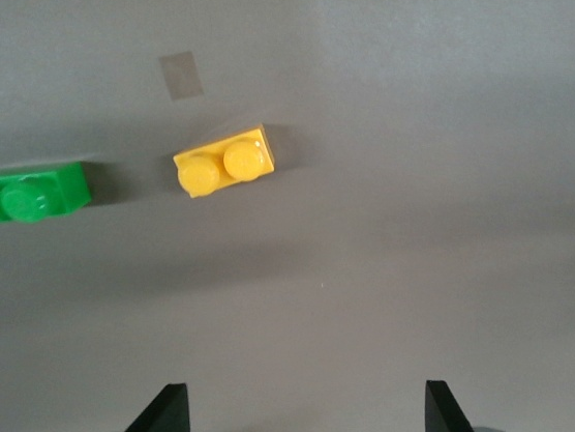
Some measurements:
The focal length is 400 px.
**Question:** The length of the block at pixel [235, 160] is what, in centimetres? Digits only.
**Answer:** 6.4

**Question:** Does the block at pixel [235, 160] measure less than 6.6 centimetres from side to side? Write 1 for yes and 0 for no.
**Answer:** 1

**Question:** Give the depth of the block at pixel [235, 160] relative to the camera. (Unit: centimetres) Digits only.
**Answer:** 26.7

